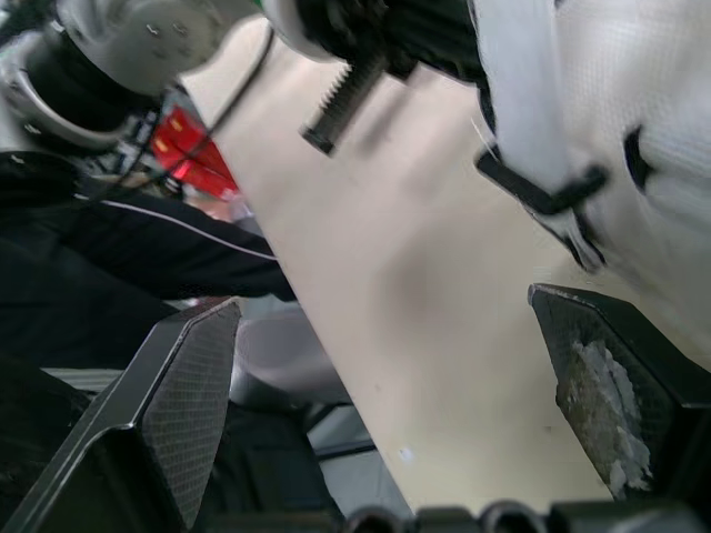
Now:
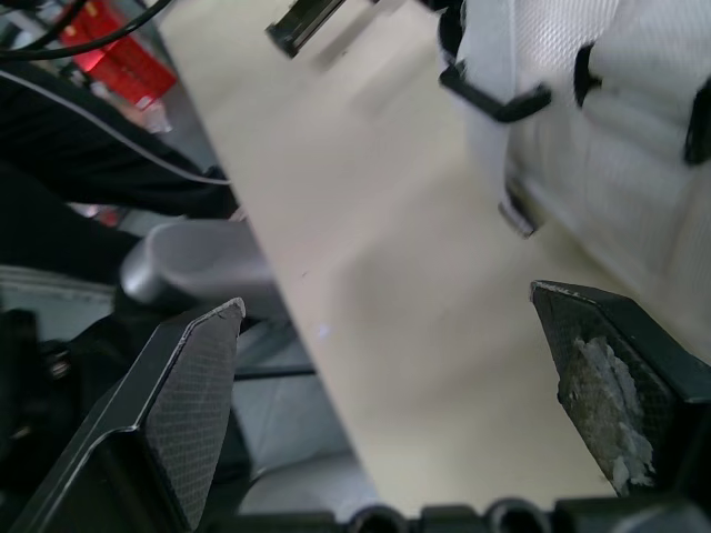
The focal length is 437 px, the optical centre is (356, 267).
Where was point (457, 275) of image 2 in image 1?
hidden
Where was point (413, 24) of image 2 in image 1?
[452, 94]
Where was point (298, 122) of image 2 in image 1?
[350, 215]
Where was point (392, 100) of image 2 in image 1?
[443, 177]
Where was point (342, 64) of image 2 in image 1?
[385, 149]
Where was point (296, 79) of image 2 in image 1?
[342, 171]
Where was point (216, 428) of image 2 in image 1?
on the gripper
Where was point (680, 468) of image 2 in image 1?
on the gripper
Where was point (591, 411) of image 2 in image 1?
on the gripper
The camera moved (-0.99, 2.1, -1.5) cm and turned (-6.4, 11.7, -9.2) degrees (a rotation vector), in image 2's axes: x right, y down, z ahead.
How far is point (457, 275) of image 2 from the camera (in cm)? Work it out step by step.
Match in image 1: hidden, so can't triangulate
Depth by eye ≈ 15.6 cm
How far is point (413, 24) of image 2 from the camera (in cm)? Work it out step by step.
Match in image 1: (452, 94)
Lens distortion: small
Without the rotation = (452, 94) rotated by (6.4, -11.7, 9.2) degrees = (395, 52)
Parallax in y = 52 - 24 = 28 px
Pixels from centre = 52 - 267 = -215 px
Depth = (focal length · move down - pixels from centre · move ahead) / parallax = (437 · 2.1 - (-215) · (-1.5)) / 28 = (917.7 - 322.5) / 28 = 595.2 / 28 = 21.3 cm
